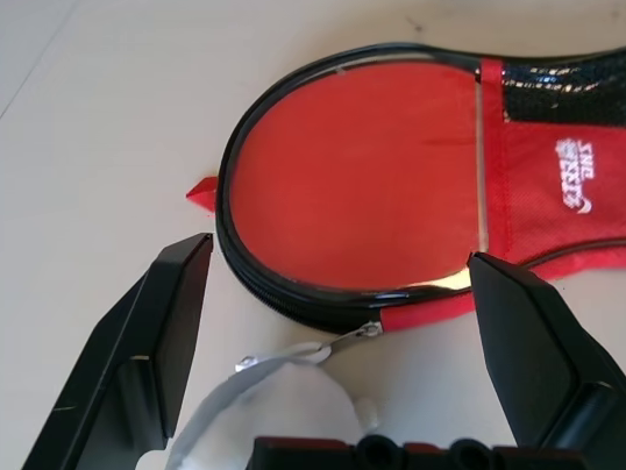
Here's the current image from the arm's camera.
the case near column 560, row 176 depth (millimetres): 232
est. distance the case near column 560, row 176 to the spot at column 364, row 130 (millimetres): 106
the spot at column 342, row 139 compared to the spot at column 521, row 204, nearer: spot at column 521, row 204
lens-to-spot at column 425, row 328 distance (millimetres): 232
